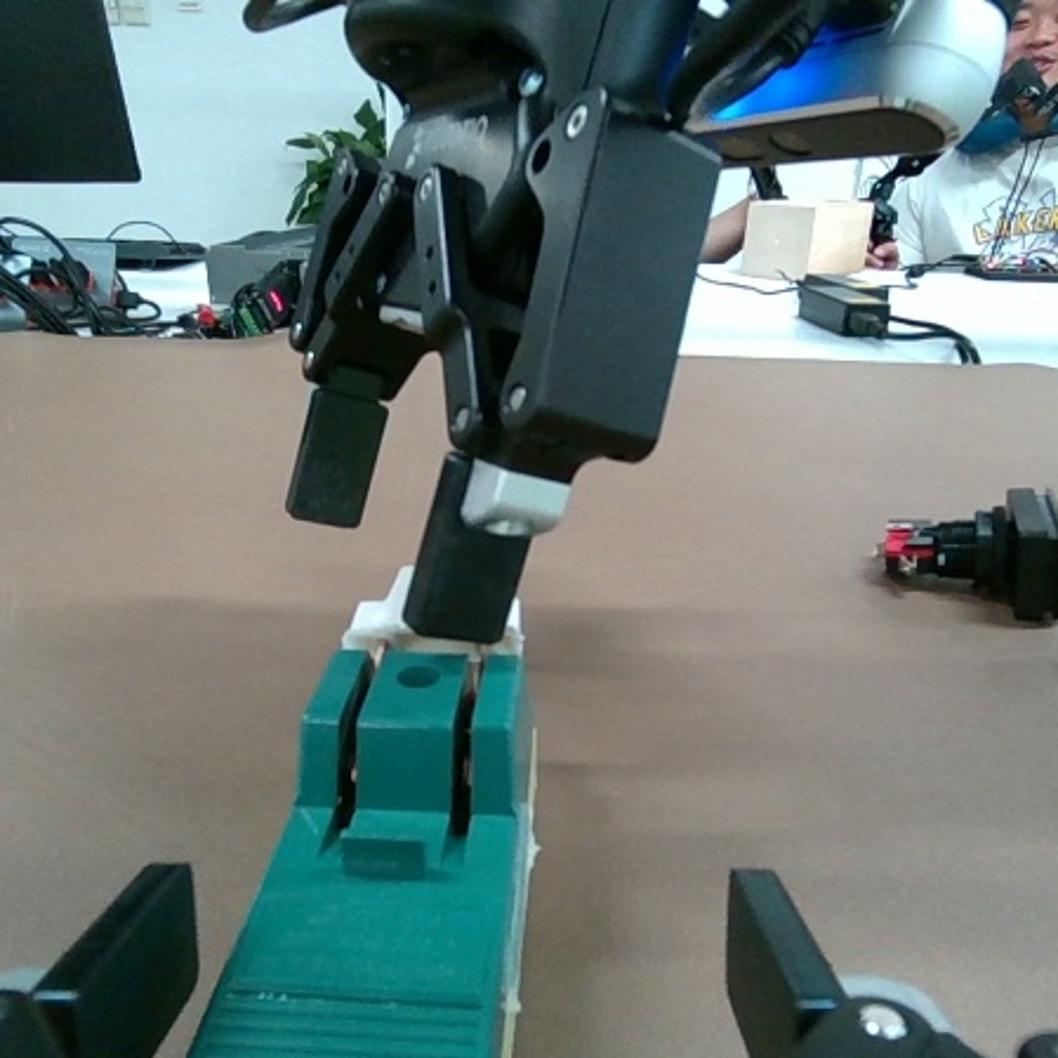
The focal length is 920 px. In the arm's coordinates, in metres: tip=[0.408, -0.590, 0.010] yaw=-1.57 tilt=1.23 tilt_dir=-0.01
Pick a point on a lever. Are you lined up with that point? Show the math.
Lever: at (389, 623)
Going straight down, the gripper lands at: (461, 920)
Offset right in the image ~ -0.019 m
Offset up in the image ~ 0.053 m
Image right, in the arm's axes = (cos(yaw), sin(yaw)) = (cos(-1.57), sin(-1.57)) = (0.001, -1.000)
Image up, in the arm's axes = (-sin(yaw), cos(yaw)) = (1.000, 0.001)
Move = offset right * image right + offset up * image up = -0.019 * (0.001, -1.000) + 0.053 * (1.000, 0.001) = (0.053, 0.019) m
Goal = tip + move = (0.408, -0.590) + (0.053, 0.019) = (0.461, -0.571) m
Distance to move = sqrt(0.053**2 + 0.019**2) = 0.056 m
Lined up (within 0.02 m)? 0.056 >= 0.02, so no
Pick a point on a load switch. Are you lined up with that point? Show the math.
Load switch: at (375, 979)
Going straight down, the gripper lands at: (461, 920)
Offset right in the image ~ -0.012 m
Offset up in the image ~ -0.024 m
Image right, in the arm's axes = (cos(yaw), sin(yaw)) = (cos(-1.57), sin(-1.57)) = (0.001, -1.000)
Image up, in the arm's axes = (-sin(yaw), cos(yaw)) = (1.000, 0.001)
Move = offset right * image right + offset up * image up = -0.012 * (0.001, -1.000) + (-0.024) * (1.000, 0.001) = (-0.024, 0.012) m
Goal = tip + move = (0.408, -0.590) + (-0.024, 0.012) = (0.384, -0.578) m
Distance to move = sqrt((-0.024)**2 + 0.012**2) = 0.027 m
Lined up (within 0.02 m)? 0.027 >= 0.02, so no
